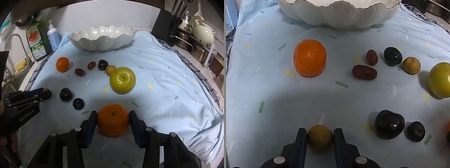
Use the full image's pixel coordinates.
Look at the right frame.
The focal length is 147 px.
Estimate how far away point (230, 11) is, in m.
0.255
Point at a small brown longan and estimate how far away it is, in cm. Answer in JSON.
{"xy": [320, 137], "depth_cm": 11.5}
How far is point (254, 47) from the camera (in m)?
0.228
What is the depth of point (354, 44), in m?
0.227
